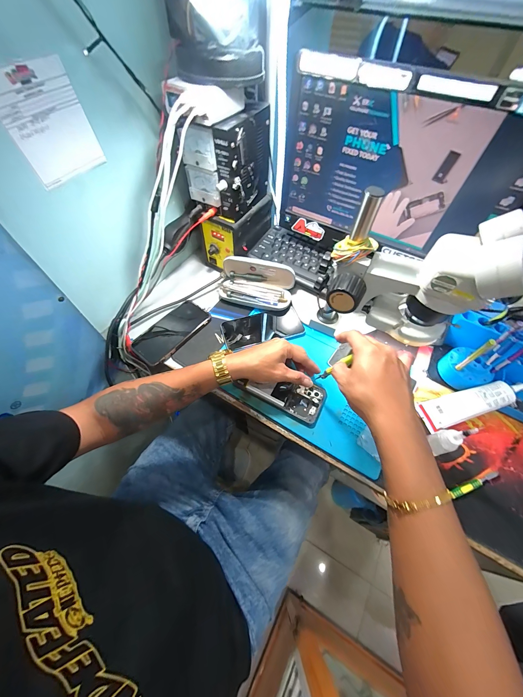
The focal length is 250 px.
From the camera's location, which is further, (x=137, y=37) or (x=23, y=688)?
(x=137, y=37)

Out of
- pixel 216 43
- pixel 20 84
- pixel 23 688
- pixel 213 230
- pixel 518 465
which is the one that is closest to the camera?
pixel 23 688

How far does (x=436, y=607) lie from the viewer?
7.64 inches

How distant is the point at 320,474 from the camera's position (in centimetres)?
55.2

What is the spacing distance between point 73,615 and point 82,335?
404 millimetres

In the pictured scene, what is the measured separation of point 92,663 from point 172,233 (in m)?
0.579

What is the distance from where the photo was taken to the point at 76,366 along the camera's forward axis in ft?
1.631

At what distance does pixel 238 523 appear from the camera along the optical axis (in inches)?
18.69

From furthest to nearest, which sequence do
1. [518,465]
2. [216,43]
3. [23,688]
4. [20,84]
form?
[518,465], [216,43], [20,84], [23,688]

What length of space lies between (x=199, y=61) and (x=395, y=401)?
520mm

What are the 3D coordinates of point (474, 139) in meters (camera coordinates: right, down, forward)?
(0.276, -0.270, 0.328)

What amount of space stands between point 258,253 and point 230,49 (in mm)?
306

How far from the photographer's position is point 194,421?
62.6cm

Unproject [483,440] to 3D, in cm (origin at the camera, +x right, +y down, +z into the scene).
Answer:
(37.1, 15.4, 42.3)

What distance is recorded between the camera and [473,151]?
1.103 feet

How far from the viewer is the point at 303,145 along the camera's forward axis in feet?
1.427

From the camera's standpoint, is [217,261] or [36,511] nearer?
[36,511]

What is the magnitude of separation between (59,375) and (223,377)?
1.068ft

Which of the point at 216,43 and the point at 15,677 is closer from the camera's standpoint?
the point at 15,677

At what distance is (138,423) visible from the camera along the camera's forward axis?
39.1cm

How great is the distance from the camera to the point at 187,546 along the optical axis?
37.3 centimetres

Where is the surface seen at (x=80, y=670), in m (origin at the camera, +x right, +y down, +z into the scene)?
(-0.125, 0.222, 0.175)

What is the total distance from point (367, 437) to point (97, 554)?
0.390 meters
